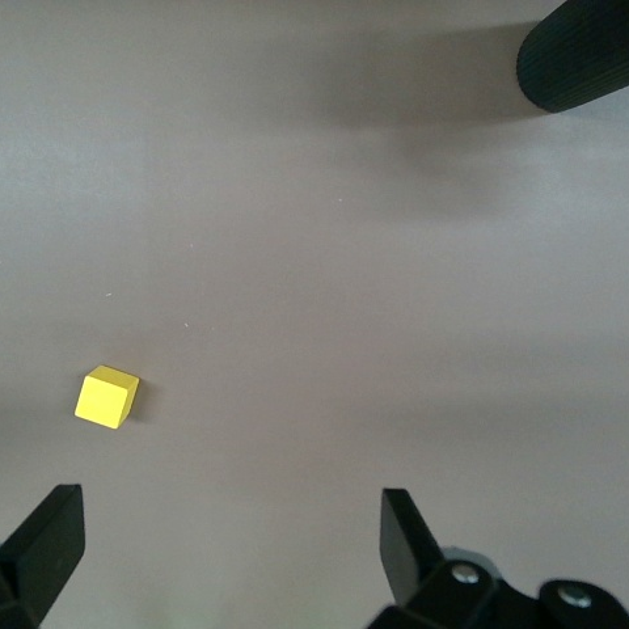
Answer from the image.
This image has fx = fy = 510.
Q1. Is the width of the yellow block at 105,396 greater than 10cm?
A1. no

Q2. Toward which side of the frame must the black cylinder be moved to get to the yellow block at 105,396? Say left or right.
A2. left

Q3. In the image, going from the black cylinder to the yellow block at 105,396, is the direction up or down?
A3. down

